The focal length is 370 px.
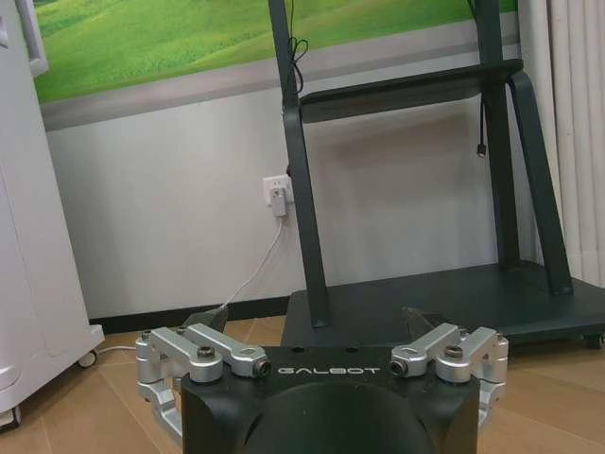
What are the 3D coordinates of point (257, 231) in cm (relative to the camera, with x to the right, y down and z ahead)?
(-12.5, 0.4, 115.0)

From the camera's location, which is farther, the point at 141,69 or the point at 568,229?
the point at 141,69

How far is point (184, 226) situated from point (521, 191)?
997 millimetres

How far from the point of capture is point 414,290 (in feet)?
3.115

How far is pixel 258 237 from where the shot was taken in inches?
45.37

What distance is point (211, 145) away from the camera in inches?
44.24

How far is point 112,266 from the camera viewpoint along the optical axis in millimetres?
1208

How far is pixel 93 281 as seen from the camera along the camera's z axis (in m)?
1.222

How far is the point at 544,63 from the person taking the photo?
0.889 meters

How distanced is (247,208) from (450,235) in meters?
0.617

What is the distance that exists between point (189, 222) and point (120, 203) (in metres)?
0.232

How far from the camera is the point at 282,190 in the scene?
109.8cm

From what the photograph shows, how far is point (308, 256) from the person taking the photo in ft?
2.704

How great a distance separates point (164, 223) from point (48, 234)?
1.132ft

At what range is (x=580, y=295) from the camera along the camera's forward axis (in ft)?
2.508

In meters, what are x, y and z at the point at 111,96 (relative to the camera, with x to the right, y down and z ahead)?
(-0.573, -0.408, 1.127)

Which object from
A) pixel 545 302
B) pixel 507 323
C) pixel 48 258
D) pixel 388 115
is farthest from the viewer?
pixel 388 115

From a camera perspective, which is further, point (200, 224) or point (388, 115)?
point (200, 224)

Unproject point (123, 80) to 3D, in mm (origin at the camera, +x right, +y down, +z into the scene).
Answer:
(-531, -453, 1117)

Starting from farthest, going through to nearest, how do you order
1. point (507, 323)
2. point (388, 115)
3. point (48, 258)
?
1. point (388, 115)
2. point (48, 258)
3. point (507, 323)

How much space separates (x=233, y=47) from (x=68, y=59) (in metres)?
0.515

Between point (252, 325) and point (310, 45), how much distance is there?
0.840 metres

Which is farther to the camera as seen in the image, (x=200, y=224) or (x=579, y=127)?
(x=200, y=224)
